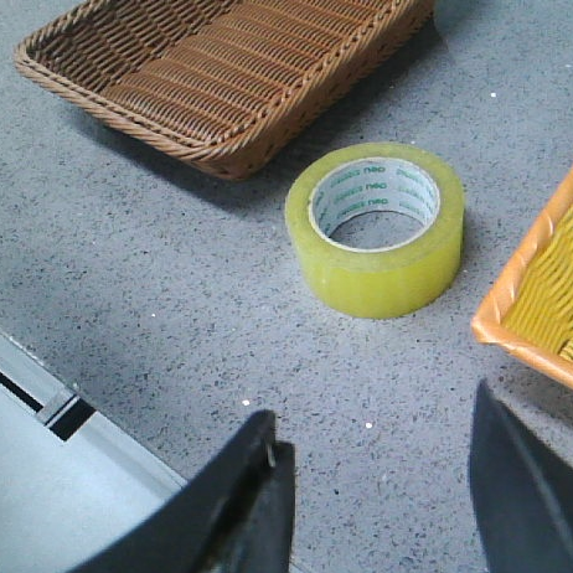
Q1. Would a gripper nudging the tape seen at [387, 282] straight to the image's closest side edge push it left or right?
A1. right

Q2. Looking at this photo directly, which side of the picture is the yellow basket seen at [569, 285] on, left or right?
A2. right

